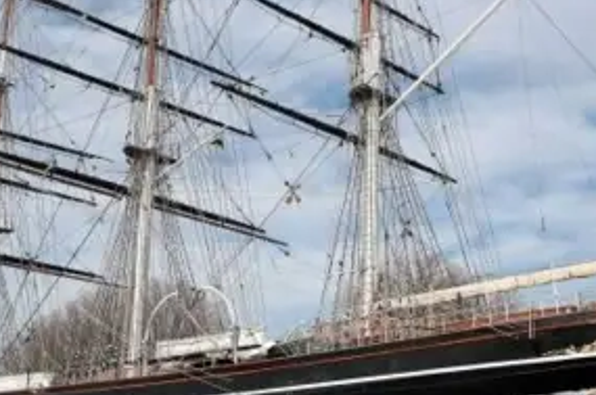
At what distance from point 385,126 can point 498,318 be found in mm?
13832

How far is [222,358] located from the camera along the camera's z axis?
1053 inches

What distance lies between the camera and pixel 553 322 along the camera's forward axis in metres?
20.2

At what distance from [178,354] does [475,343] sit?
36.4 feet

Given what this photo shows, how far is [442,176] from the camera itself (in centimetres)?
3480

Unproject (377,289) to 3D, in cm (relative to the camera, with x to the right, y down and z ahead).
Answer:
(239, 282, 2902)

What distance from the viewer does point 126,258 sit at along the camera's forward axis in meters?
38.5

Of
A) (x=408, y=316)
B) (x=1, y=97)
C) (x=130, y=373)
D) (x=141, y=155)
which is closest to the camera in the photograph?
(x=408, y=316)

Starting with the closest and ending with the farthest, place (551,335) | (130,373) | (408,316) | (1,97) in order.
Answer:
(551,335) → (408,316) → (130,373) → (1,97)

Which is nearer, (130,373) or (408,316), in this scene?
(408,316)

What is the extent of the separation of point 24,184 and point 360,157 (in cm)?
1891

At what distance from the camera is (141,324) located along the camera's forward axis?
1333 inches

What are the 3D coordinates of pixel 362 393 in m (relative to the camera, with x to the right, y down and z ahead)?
(1.50, 4.68, 22.59)

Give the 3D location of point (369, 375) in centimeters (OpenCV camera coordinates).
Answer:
(164, 420, 2242)

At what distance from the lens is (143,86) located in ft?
132

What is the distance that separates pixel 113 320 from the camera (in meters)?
37.0

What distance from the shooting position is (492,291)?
22.8 meters

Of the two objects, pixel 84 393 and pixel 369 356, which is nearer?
pixel 369 356

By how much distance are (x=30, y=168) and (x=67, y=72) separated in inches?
183

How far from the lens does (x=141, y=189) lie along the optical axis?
125 feet

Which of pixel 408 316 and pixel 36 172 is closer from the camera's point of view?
pixel 408 316

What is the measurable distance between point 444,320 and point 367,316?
361 centimetres

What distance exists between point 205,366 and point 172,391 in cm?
121
